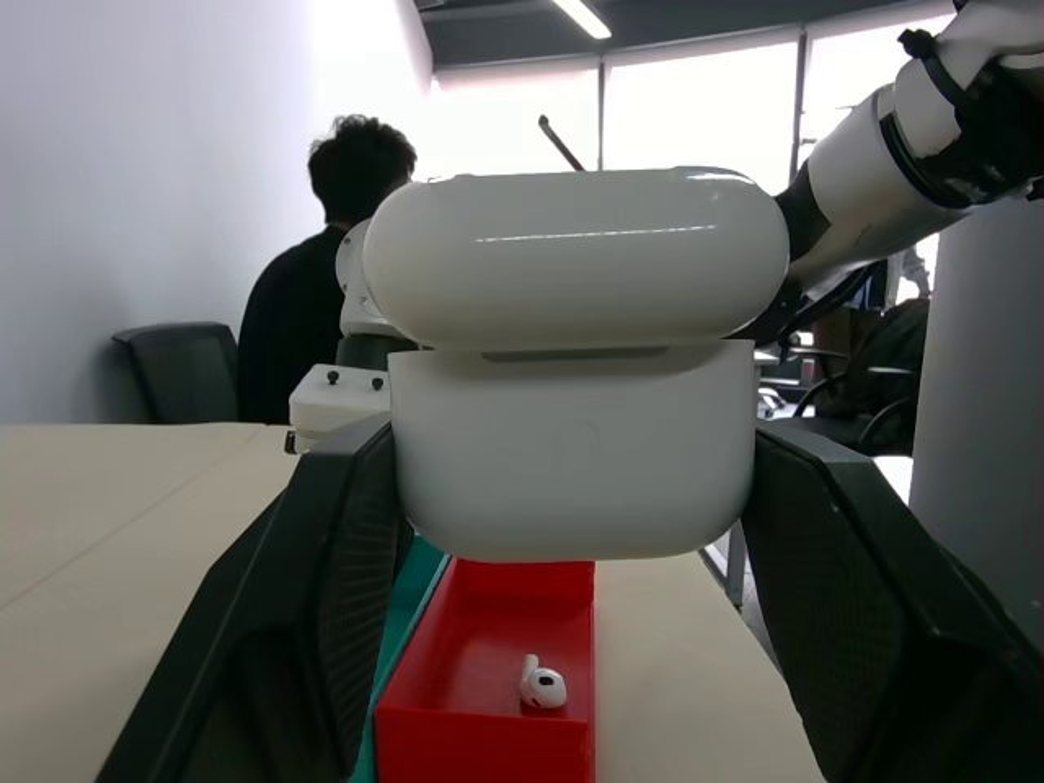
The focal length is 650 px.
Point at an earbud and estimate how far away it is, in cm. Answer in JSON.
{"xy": [542, 689], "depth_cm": 29.0}
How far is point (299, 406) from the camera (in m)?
0.266
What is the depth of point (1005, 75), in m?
0.247
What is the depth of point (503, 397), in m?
0.085
